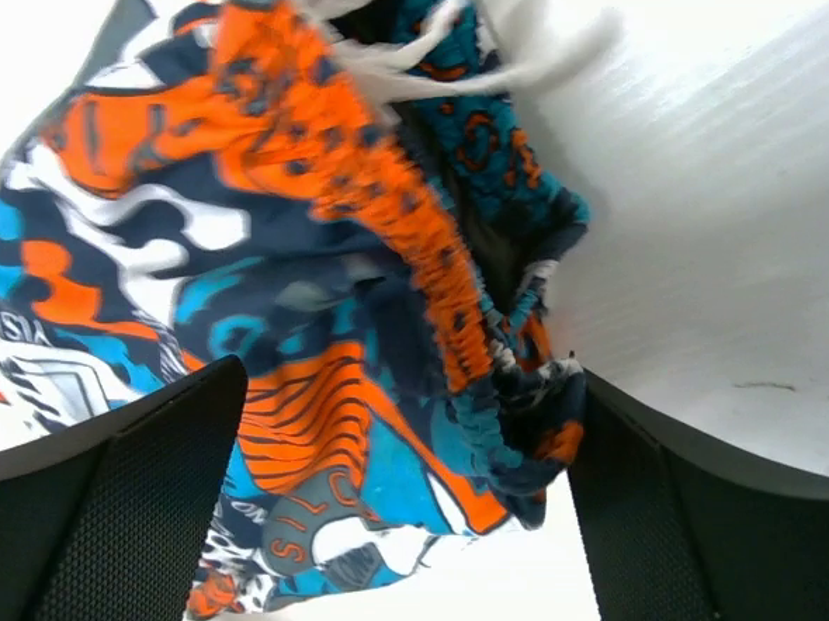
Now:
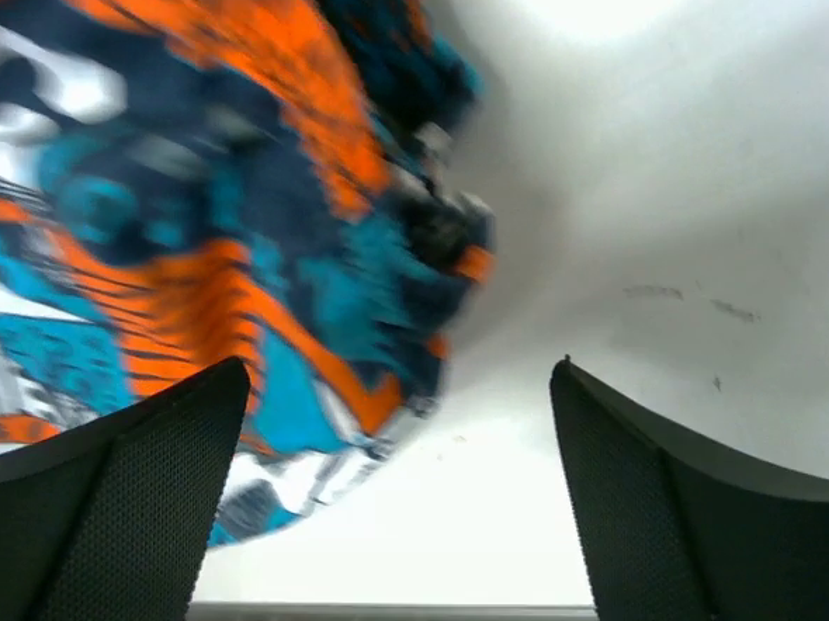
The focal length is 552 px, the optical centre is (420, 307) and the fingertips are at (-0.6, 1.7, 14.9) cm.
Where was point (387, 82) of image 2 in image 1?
[501, 215]
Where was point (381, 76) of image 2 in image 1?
[496, 211]
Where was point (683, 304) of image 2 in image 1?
[797, 396]
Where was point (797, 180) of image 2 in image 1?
out of view
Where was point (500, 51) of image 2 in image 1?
[606, 175]
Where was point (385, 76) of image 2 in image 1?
[499, 211]
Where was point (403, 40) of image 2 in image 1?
[510, 175]
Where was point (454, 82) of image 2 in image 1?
[559, 210]
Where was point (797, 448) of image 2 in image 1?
out of view
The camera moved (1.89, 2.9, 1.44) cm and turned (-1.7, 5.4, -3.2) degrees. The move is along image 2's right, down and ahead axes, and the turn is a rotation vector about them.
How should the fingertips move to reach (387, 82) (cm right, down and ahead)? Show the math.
Match in image 1: (501, 215)
Lens distortion: small
Corrected for the turn = (501, 215) rotated by (1.7, -5.4, 3.2) degrees = (454, 202)
Shift in y = 202 - 82 = 120 px
Pixels from centre = 202 - 307 = -105 px
Depth = (focal length * move down - pixels from centre * move ahead) / shift = (552 * 2.9 - (-105) * 1.44) / 120 = (1600.8 - (-151.2)) / 120 = 1752 / 120 = 14.6 cm
Right of the camera = (x - centre x) * depth / focal length = (387 - 420) * 14.6 / 552 = -0.9 cm
Down from the camera = (y - centre y) * depth / focal length = (82 - 307) * 14.6 / 552 = -6.0 cm
Offset = (right, down, depth) - fingertips = (-0.9, -6.0, 14.6) - (-0.6, 1.7, 14.9) = (-0.3, -7.7, -0.3) cm
Between the fingers? no
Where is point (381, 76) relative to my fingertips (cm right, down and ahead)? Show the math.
Match in image 1: (496, 211)
Lens distortion: small
Corrected for the turn = (496, 211) rotated by (1.7, -5.4, 3.2) degrees = (449, 198)
Shift in y = 198 - 76 = 122 px
Pixels from centre = 198 - 307 = -109 px
Depth = (focal length * move down - pixels from centre * move ahead) / shift = (552 * 2.9 - (-109) * 1.44) / 122 = (1600.8 - (-156.96)) / 122 = 1757.76 / 122 = 14.4 cm
Right of the camera = (x - centre x) * depth / focal length = (381 - 420) * 14.4 / 552 = -1.0 cm
Down from the camera = (y - centre y) * depth / focal length = (76 - 307) * 14.4 / 552 = -6.0 cm
Offset = (right, down, depth) - fingertips = (-1.0, -6.0, 14.4) - (-0.6, 1.7, 14.9) = (-0.4, -7.7, -0.5) cm
Between the fingers? no
